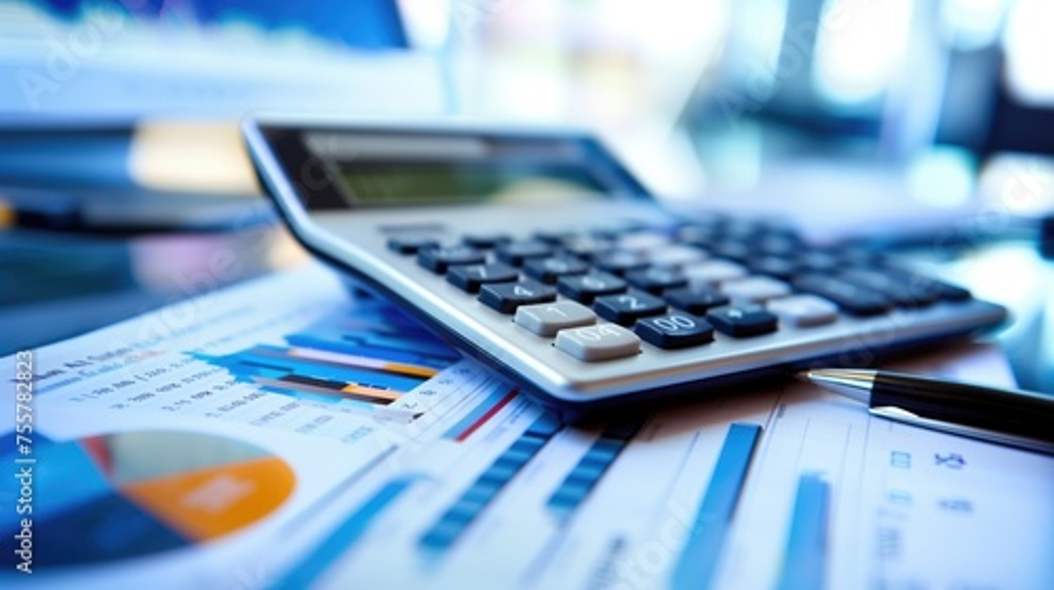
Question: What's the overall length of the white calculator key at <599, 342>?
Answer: Taking its longest dimension, the white calculator key at <599, 342> measures about 15 mm.

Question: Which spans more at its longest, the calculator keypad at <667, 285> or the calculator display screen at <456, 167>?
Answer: Setting the calculator keypad at <667, 285> against the calculator display screen at <456, 167>, the bigger one is the calculator keypad.

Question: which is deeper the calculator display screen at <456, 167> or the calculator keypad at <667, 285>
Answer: Of the calculator display screen at <456, 167> and the calculator keypad at <667, 285>, the one sitting further away is the calculator display screen.

